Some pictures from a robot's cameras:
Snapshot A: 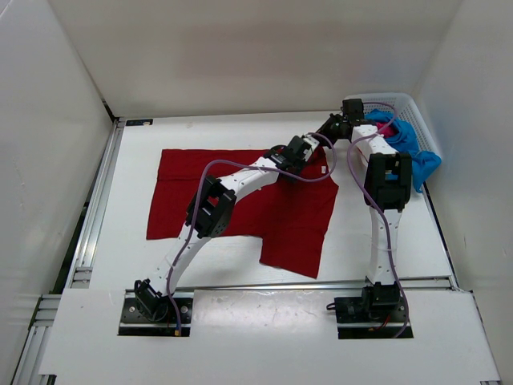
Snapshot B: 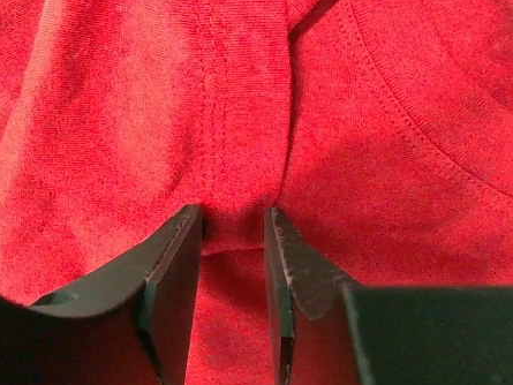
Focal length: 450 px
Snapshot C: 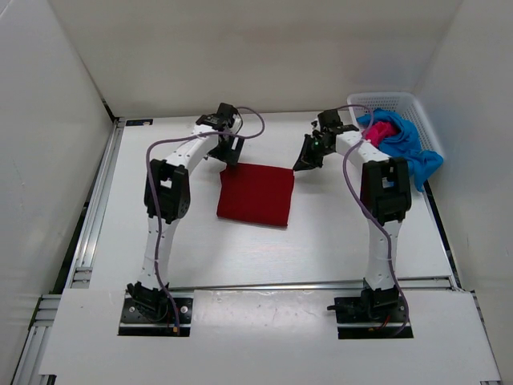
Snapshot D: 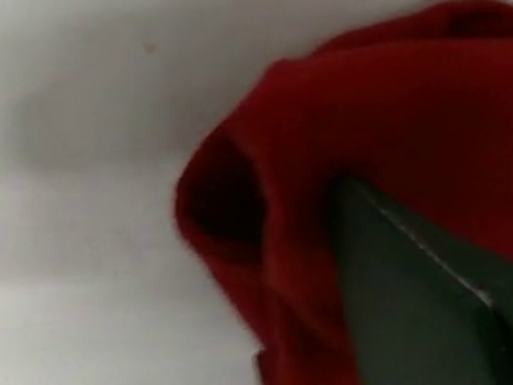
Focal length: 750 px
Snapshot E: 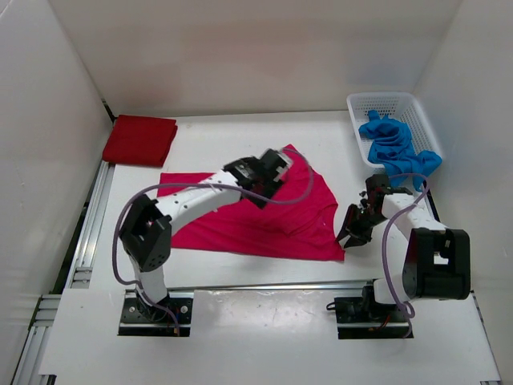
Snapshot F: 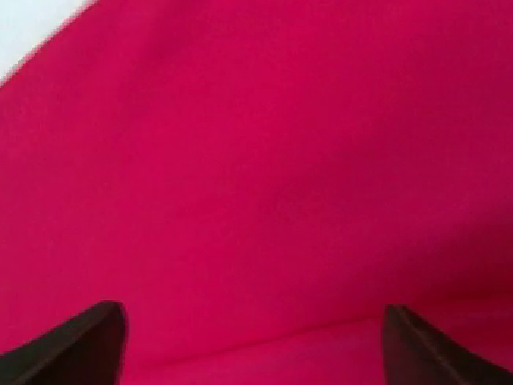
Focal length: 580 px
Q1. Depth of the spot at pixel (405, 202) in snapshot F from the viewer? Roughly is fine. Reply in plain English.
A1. About 24 cm from the camera.

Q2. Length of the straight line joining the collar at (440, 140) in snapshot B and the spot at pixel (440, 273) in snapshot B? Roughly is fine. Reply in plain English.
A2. About 4 cm, straight-line.

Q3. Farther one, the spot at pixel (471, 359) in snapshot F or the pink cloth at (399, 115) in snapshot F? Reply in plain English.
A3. The pink cloth at (399, 115) in snapshot F is deeper.

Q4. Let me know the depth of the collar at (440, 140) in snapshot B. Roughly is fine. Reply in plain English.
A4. Somewhere near 13 cm.

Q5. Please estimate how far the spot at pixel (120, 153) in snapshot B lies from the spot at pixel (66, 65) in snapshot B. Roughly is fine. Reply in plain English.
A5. Around 3 cm.

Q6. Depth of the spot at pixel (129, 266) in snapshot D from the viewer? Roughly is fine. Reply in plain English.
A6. Looks like 21 cm.

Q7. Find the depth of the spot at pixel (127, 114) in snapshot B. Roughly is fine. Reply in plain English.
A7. It's 14 cm away.

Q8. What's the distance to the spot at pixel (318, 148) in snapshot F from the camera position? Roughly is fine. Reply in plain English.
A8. Estimated at 25 cm.

